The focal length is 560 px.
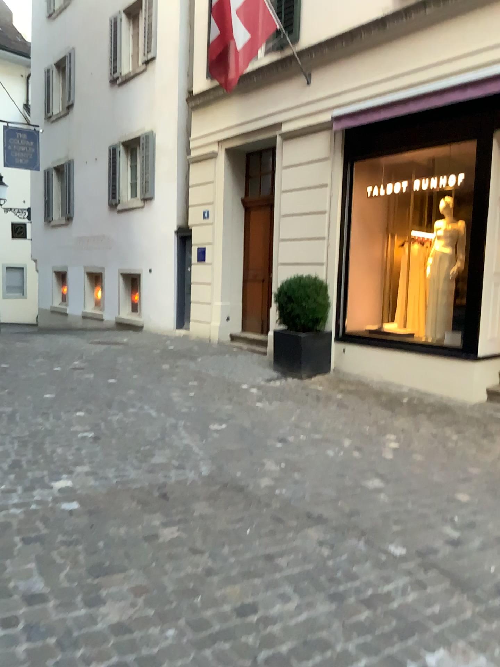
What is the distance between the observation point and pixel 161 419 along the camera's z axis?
4.73 meters

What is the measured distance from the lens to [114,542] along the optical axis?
257 centimetres

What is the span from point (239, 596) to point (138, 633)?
453 millimetres

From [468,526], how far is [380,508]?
1.63 feet

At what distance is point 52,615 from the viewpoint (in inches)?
79.2

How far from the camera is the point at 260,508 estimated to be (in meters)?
3.12

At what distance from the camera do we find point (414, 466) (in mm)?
4152

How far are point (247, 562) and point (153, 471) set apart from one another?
1196 mm

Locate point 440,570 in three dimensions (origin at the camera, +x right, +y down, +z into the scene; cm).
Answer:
(90, 116, 263)

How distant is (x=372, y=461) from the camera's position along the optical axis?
164 inches

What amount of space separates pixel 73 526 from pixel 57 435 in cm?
145

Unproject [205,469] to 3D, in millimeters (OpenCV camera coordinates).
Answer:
(-286, 946, 3678)

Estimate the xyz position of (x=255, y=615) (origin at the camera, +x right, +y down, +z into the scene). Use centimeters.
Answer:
(2, 111, 213)

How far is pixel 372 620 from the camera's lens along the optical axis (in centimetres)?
217

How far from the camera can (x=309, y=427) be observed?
4867 millimetres

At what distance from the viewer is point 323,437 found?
461cm
